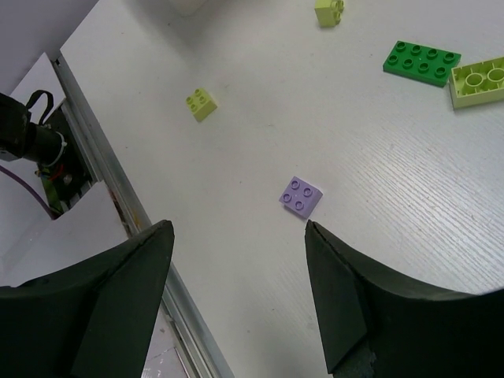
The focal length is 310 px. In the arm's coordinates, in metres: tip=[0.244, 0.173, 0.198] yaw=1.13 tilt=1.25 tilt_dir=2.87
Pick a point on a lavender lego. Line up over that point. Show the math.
Lavender lego: pixel (300, 197)
Going straight down, the gripper lands at: (325, 264)
Offset right in the image ≈ -0.017 m
Offset up in the image ≈ 0.067 m
Image right, in the arm's axes = (cos(yaw), sin(yaw)) = (cos(1.13), sin(1.13)) = (0.427, 0.904)
Image up, in the arm's axes = (-sin(yaw), cos(yaw)) = (-0.904, 0.427)
Move = offset right × image right + offset up × image up = -0.017 × (0.427, 0.904) + 0.067 × (-0.904, 0.427) = (-0.068, 0.013) m
Target = tip + move = (0.244, 0.173) + (-0.068, 0.013) = (0.176, 0.186) m
Distance to move = √((-0.068)² + 0.013²) = 0.069 m
Lined up to begin with (within 0.02 m)? 0.069 ≥ 0.02, so no
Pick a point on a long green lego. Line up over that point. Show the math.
Long green lego: pixel (422, 63)
Going straight down, the gripper lands at: (325, 264)
Offset right in the image ≈ 0.114 m
Offset up in the image ≈ 0.191 m
Image right, in the arm's axes = (cos(yaw), sin(yaw)) = (cos(1.13), sin(1.13)) = (0.427, 0.904)
Image up, in the arm's axes = (-sin(yaw), cos(yaw)) = (-0.904, 0.427)
Move = offset right × image right + offset up × image up = 0.114 × (0.427, 0.904) + 0.191 × (-0.904, 0.427) = (-0.124, 0.185) m
Target = tip + move = (0.244, 0.173) + (-0.124, 0.185) = (0.120, 0.358) m
Distance to move = √((-0.124)² + 0.185²) = 0.223 m
Lined up to begin with (within 0.02 m)? 0.223 ≥ 0.02, so no
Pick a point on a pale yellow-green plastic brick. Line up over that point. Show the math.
Pale yellow-green plastic brick: pixel (476, 83)
Going straight down, the gripper lands at: (325, 264)
Offset right in the image ≈ 0.153 m
Offset up in the image ≈ 0.156 m
Image right, in the arm's axes = (cos(yaw), sin(yaw)) = (cos(1.13), sin(1.13)) = (0.427, 0.904)
Image up, in the arm's axes = (-sin(yaw), cos(yaw)) = (-0.904, 0.427)
Move = offset right × image right + offset up × image up = 0.153 × (0.427, 0.904) + 0.156 × (-0.904, 0.427) = (-0.076, 0.205) m
Target = tip + move = (0.244, 0.173) + (-0.076, 0.205) = (0.168, 0.378) m
Distance to move = √((-0.076)² + 0.205²) = 0.219 m
Lined up to begin with (within 0.02 m)? 0.219 ≥ 0.02, so no
